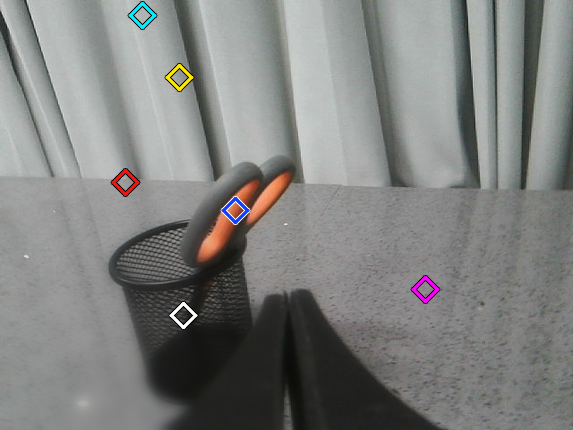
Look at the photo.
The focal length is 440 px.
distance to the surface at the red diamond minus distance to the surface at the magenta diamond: 359 millimetres
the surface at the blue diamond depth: 214 millimetres
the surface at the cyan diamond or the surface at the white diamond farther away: the surface at the cyan diamond
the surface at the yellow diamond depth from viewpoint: 666 millimetres
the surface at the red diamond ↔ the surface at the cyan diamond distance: 267 millimetres
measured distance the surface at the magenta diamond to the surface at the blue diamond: 233 millimetres
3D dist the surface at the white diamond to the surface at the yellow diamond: 493 millimetres
